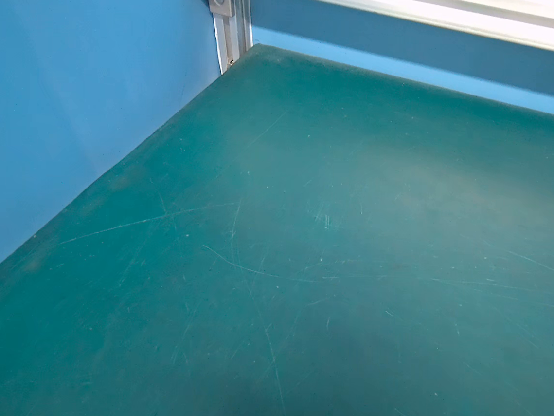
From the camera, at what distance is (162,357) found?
0.545 ft

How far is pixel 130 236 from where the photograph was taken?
0.721 ft

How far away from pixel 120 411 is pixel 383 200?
199mm

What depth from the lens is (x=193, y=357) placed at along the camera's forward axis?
16.5 cm

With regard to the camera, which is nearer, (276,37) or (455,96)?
(455,96)

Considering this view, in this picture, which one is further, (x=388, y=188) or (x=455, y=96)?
(x=455, y=96)

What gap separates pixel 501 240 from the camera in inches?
8.32

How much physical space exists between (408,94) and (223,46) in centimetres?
21.1

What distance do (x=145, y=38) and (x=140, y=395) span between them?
27.7cm

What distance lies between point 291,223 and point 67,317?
0.137m

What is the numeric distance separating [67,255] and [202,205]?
84 mm

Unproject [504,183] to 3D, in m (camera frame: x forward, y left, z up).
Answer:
(0.251, -0.186, 0.018)

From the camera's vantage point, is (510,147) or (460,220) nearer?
(460,220)

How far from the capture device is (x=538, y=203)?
0.774ft

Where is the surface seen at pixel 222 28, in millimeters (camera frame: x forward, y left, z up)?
(393, 57, 179)

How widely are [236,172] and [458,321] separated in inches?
7.15

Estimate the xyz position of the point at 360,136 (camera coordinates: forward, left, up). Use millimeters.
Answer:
(291, -75, 57)

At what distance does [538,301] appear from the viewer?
0.179 m

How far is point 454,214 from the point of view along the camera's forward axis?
22.9 centimetres

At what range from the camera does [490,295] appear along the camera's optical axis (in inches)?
7.20

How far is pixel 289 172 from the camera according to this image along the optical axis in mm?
260

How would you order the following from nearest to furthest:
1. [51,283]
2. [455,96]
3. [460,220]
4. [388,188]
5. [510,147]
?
[51,283] < [460,220] < [388,188] < [510,147] < [455,96]

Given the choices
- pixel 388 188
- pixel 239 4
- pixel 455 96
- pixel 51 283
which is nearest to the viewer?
pixel 51 283
